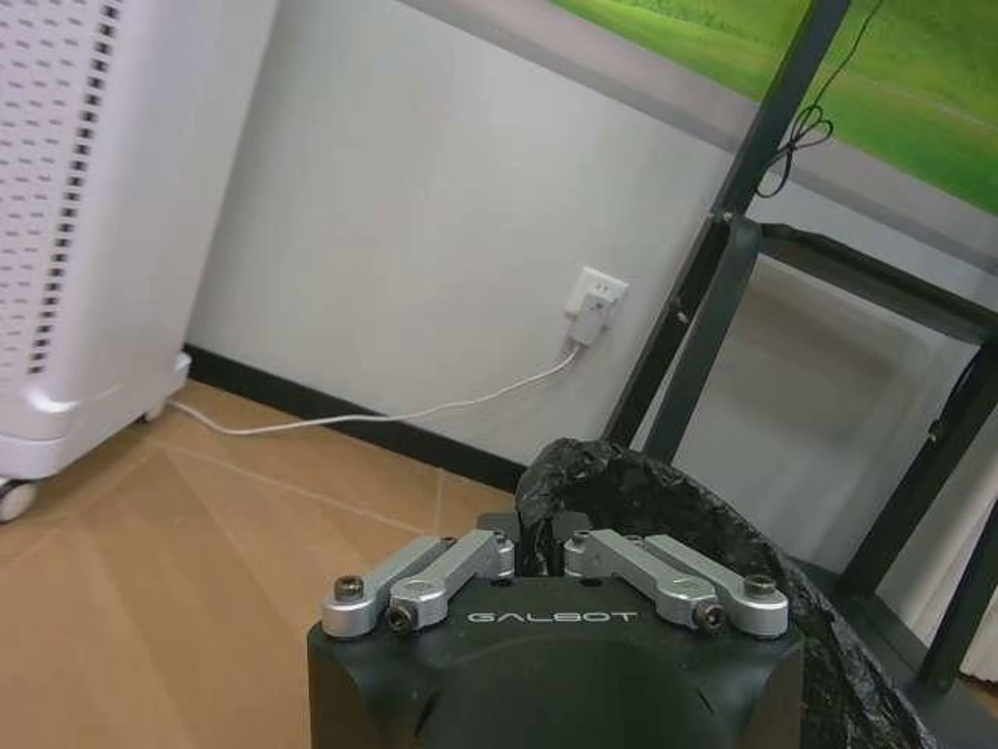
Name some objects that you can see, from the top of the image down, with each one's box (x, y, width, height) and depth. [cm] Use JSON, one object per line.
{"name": "white air purifier", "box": [0, 0, 278, 521], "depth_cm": 52.5}
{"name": "black cable", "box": [756, 0, 128, 198], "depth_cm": 90.6}
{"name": "black metal frame", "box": [605, 0, 393, 690], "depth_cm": 81.2}
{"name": "white wall outlet", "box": [564, 267, 66, 56], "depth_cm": 104.5}
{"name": "white power plug", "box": [564, 267, 64, 79], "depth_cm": 103.1}

